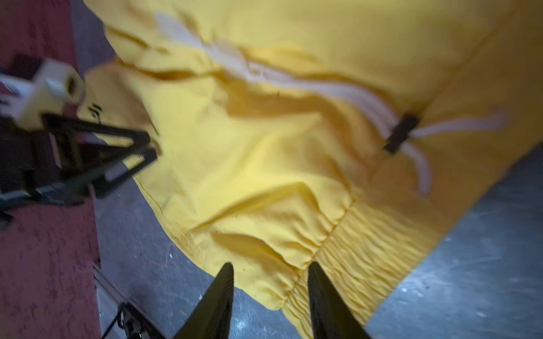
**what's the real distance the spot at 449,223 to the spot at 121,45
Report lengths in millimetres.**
342 millimeters.

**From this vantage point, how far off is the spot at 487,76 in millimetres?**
97 millimeters.

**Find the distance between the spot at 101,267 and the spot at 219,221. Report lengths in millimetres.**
535 millimeters.

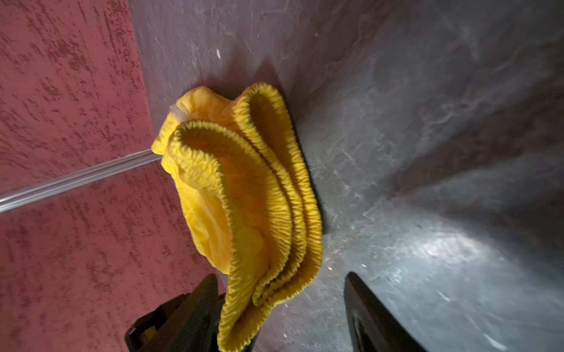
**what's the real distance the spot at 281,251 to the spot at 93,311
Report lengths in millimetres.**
780 millimeters.

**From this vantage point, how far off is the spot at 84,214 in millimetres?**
651 millimeters.

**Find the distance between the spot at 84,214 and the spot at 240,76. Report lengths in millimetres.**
809 millimeters.

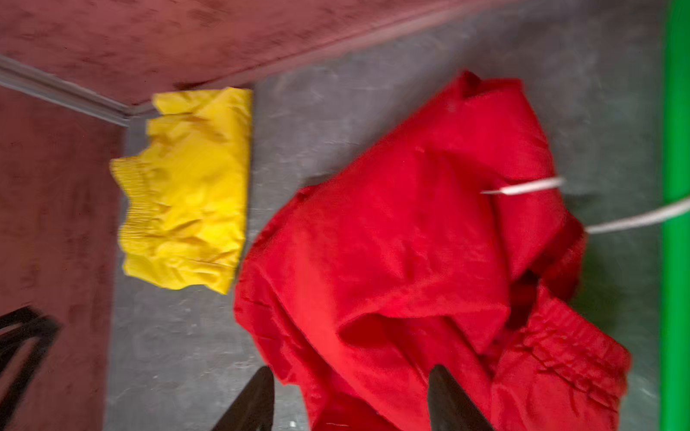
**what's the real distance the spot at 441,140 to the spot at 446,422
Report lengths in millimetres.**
204 millimeters.

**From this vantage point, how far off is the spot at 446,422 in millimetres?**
76 millimeters.

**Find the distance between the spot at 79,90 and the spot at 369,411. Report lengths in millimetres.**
778 millimeters.

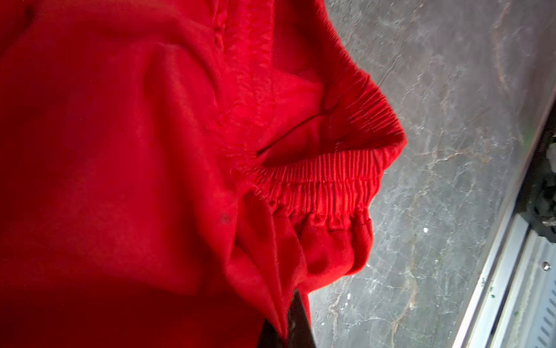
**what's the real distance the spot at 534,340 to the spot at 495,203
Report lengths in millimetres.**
147 millimeters.

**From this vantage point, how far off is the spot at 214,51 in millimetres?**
142 millimeters.

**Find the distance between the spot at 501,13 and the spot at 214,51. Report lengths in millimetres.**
387 millimeters.

